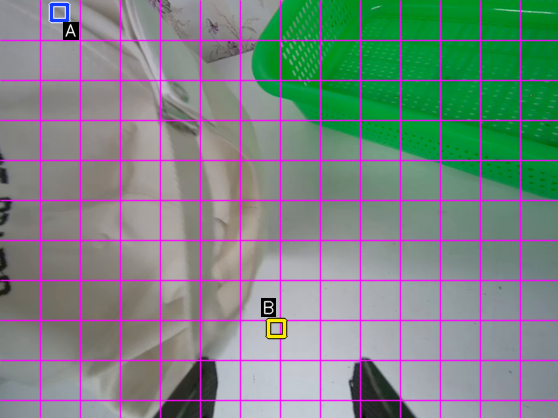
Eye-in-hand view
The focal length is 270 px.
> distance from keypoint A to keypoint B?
approximately 27.8 centimeters
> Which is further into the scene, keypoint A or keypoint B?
keypoint B
